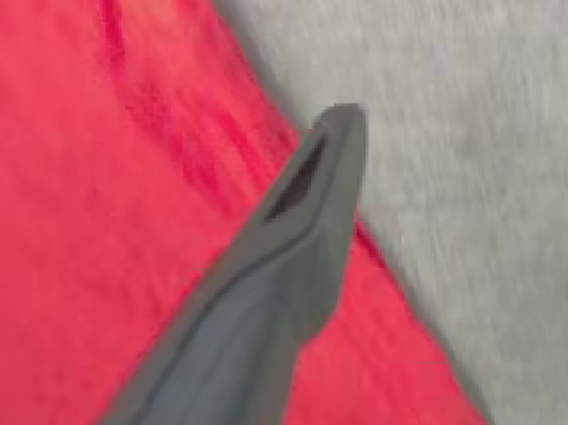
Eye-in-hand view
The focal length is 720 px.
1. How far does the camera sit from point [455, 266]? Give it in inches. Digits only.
5.8
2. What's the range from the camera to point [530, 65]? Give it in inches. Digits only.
5.3
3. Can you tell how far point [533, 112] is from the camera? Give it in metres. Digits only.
0.135
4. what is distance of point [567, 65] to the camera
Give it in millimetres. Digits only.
131
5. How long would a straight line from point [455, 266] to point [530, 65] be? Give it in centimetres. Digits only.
4.4
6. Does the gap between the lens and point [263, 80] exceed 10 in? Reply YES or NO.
NO
